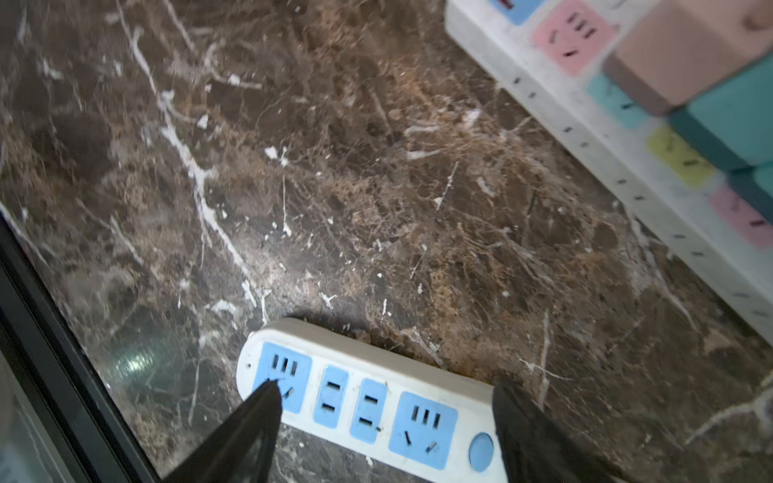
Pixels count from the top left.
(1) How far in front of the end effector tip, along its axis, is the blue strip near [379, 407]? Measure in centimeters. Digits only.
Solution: 3.9
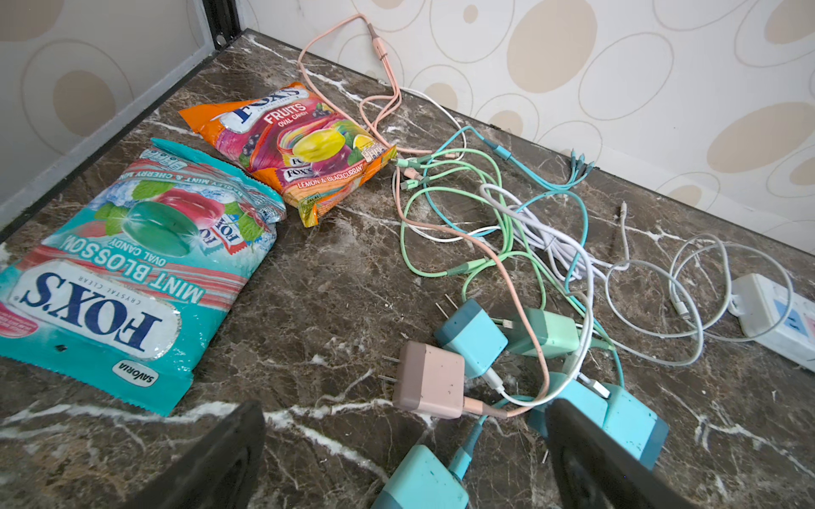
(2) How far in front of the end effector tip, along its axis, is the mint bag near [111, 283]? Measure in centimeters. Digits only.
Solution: 9.3
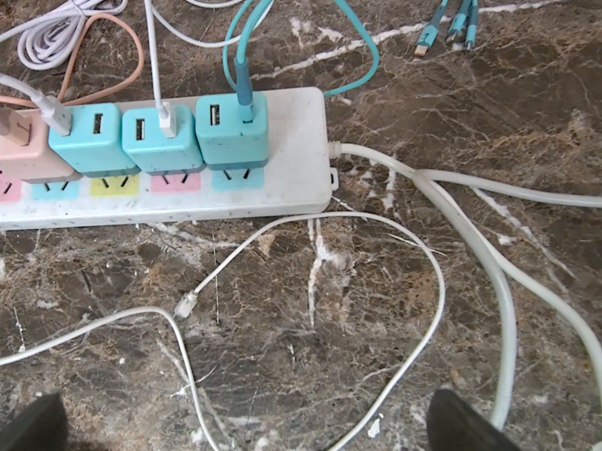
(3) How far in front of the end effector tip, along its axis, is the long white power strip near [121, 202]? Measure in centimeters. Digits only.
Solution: 15.7
